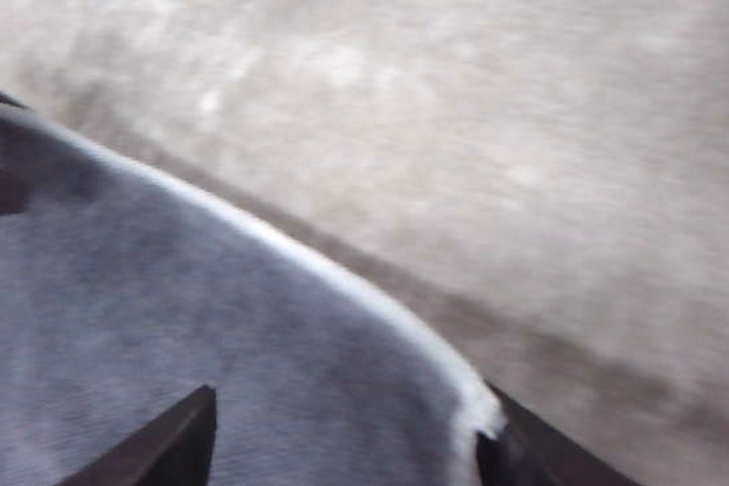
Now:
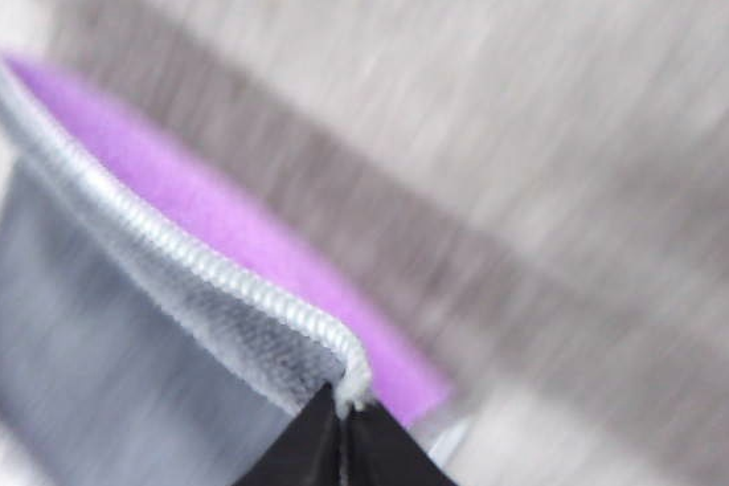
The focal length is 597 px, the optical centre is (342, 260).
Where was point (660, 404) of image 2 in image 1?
out of view
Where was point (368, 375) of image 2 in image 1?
moved
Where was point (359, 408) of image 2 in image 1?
on the gripper
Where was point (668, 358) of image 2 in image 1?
out of view
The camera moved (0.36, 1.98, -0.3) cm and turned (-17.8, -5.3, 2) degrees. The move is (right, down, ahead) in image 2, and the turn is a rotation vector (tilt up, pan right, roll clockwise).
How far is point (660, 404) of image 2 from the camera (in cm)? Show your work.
In image 1: out of view, so can't triangulate
Estimated depth ≈ 12.5 cm
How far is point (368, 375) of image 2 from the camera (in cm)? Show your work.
In image 1: it moved, so can't triangulate
Estimated depth ≈ 11.9 cm
